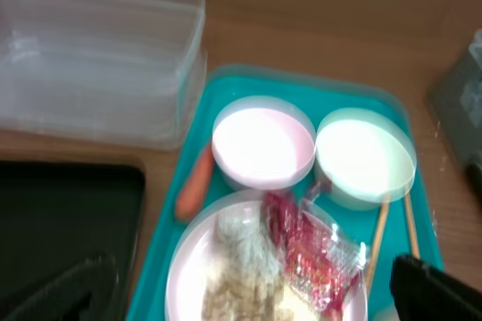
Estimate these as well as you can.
Input: How far apart sideways are the gripper tips and the orange carrot located at (191, 199), and in what direction? In meters, please.
Output: left 0.066m
Input: How far apart sideways are the gripper tips and the teal tray located at (236, 81), and in what direction? In meters, please.
Output: left 0.027m
Input: Given the gripper's current pointing direction, how far ahead of the fingertips is the teal tray located at (236, 81)? In meters, please.
Output: approximately 0.384m
Input: Tell me how far into the scene the orange carrot located at (191, 199) sits, measured from the camera. In meters, please.
Output: approximately 0.304m
